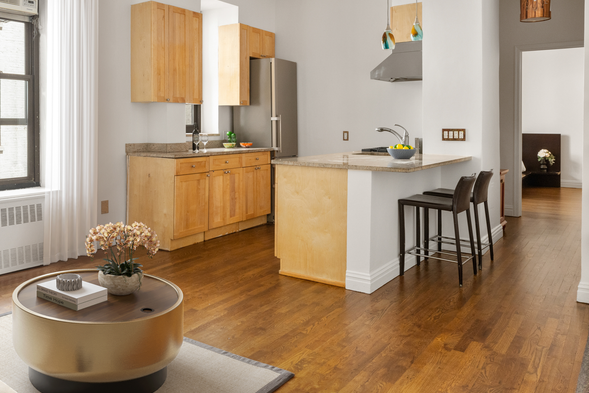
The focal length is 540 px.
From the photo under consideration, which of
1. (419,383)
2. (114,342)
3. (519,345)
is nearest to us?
(114,342)

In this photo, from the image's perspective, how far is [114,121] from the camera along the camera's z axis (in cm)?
519

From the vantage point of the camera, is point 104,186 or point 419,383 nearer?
point 419,383

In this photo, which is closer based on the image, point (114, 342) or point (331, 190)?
point (114, 342)

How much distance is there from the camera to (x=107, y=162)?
203 inches

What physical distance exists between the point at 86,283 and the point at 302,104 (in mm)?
5140

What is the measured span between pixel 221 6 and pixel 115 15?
1679 mm

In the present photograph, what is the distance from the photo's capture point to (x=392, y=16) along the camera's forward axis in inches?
230

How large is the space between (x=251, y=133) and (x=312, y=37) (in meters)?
1.58

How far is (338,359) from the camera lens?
3.06 m

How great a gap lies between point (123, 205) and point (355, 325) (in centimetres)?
289

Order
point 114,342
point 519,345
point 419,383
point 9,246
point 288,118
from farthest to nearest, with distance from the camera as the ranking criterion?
point 288,118, point 9,246, point 519,345, point 419,383, point 114,342

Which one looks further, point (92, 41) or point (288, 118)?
point (288, 118)

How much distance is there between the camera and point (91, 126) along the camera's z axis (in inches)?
185

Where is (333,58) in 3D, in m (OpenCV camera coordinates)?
(0.47, -1.80, 7.00)

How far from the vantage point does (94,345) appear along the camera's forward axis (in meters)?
2.23

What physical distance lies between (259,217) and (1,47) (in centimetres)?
347

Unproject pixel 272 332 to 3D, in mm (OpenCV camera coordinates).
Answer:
(-159, 785, 3345)

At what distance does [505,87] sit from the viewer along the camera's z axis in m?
7.55

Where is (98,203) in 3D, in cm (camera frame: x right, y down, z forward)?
(-187, 7, 496)

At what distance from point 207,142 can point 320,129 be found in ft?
5.07

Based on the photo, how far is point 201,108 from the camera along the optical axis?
6.71m

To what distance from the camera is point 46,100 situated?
14.7 feet
